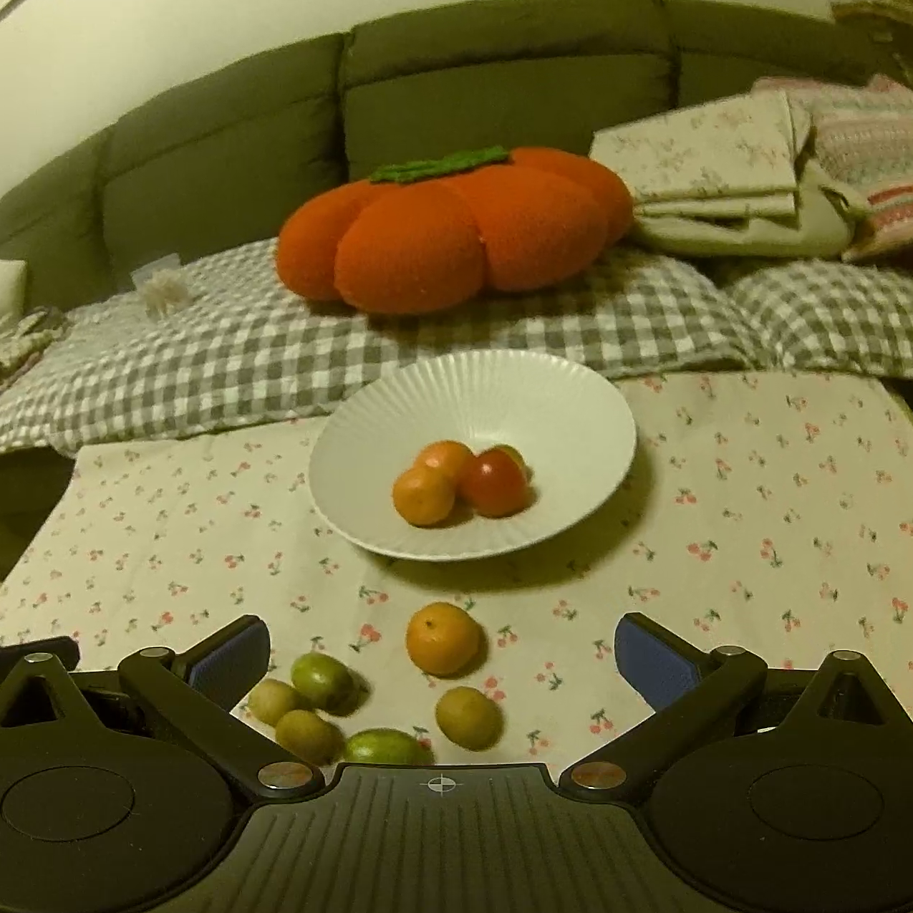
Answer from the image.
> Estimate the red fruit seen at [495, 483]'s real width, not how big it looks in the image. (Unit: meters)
0.041 m
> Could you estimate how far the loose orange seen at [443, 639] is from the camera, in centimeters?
24.9 cm
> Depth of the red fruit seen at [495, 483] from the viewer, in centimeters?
30.2 cm
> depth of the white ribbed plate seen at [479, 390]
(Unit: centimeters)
40.2 cm
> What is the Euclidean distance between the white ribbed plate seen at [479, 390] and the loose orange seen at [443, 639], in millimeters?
214 mm
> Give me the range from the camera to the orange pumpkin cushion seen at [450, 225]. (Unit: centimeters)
38.8 cm
